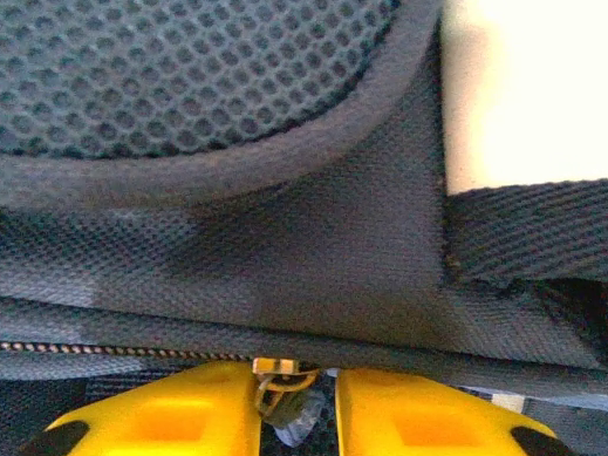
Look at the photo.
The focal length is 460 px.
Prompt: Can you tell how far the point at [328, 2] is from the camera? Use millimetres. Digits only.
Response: 62

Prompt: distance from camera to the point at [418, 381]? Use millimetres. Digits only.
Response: 77

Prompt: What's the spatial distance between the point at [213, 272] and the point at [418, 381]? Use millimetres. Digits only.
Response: 39

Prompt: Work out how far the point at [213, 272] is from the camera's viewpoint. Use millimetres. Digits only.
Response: 70

